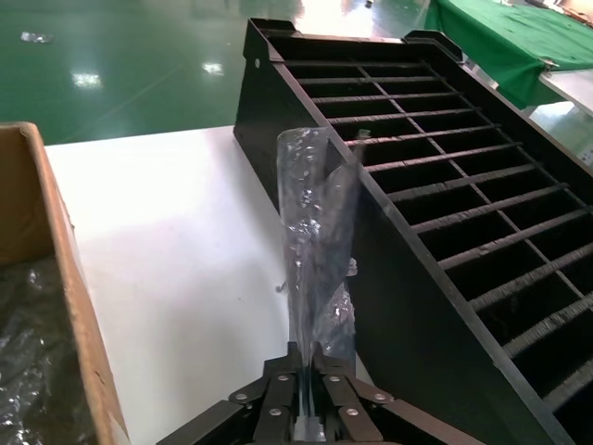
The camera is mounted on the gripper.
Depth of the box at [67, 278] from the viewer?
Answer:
The box at [67, 278] sits 17.4 centimetres from the camera.
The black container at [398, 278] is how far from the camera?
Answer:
The black container at [398, 278] appears at a camera distance of 28.8 centimetres.
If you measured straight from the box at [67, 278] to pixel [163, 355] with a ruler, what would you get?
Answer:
The 3D distance between the box at [67, 278] and pixel [163, 355] comes to 16.7 centimetres.
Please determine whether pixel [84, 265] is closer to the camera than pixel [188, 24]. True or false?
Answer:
True
